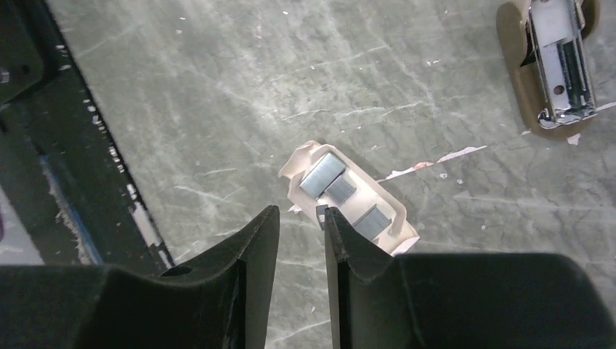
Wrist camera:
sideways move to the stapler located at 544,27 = right: 3.9 inches
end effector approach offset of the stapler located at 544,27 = 1.8 inches
